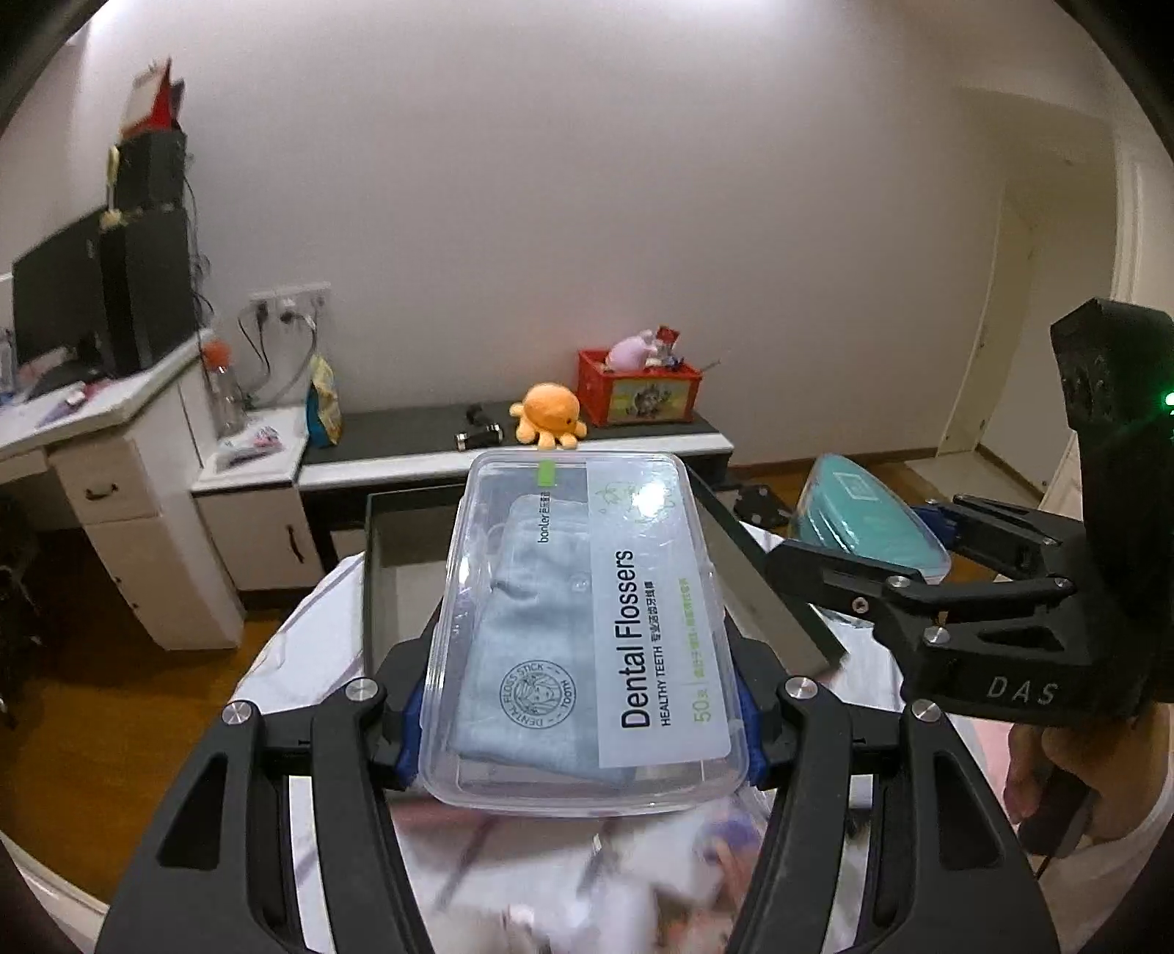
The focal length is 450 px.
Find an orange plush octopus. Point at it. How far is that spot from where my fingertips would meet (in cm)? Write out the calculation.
Where the fingertips would meet: pixel (574, 600), depth ≈ 13.1 cm
Orange plush octopus: pixel (548, 412), depth ≈ 112.0 cm
Forward = object depth - fingertip depth = 112.0 - 13.1 = 98.9 cm
Right of the fingertips ≈ -6.8 cm
Down from the fingertips ≈ -21.1 cm
Straight-line distance = √(forward² + right² + down²) = √(98.9² + (-6.8)² + (-21.1)²) = 101.4 cm
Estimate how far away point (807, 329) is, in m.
1.587
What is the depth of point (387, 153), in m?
0.858
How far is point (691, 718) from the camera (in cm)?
7.3
